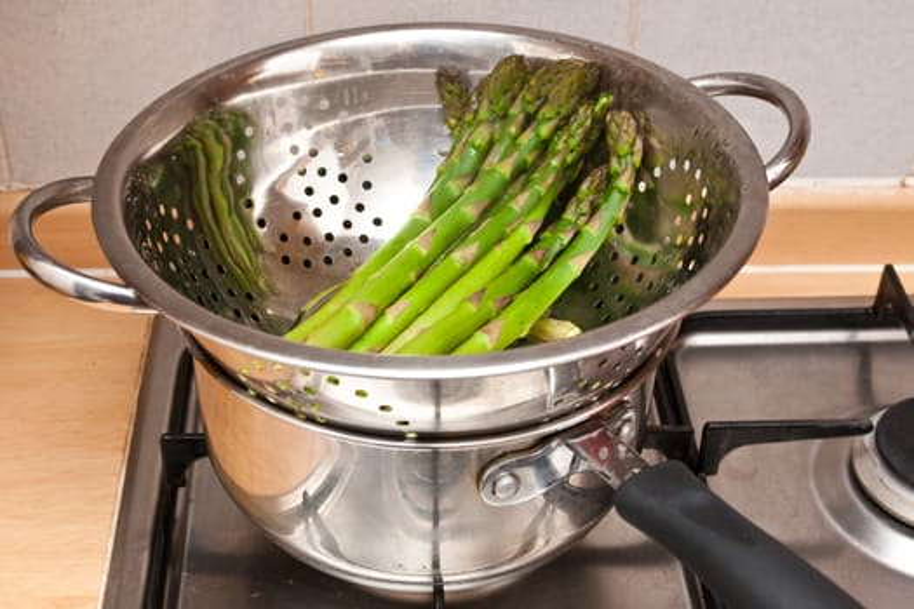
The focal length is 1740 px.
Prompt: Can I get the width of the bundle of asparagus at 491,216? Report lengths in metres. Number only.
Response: 0.070

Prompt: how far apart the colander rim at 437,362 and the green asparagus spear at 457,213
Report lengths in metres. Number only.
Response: 0.155

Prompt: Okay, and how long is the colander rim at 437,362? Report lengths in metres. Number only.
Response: 0.222

